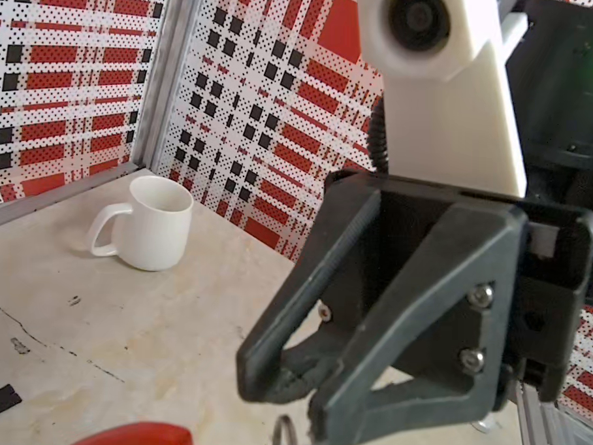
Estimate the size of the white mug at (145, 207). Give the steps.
Actual size: about 11.2 cm
Endpoints: (129, 264), (155, 175)
Apparent size = sqrt((155 - 129)^2 + (264 - 175)^2) = 93 px
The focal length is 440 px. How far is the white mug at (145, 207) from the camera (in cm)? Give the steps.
Distance from the camera = focal length * actual size / apparent size = 440 * 11.2 / 93 = 53.0 cm
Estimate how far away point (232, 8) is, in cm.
69.0
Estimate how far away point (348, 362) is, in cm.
10.7
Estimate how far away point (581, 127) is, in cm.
18.5
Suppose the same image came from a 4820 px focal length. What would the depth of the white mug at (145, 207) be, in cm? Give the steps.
Distance from the camera = focal length * actual size / apparent size = 4820 * 11.2 / 93 = 580.5 cm
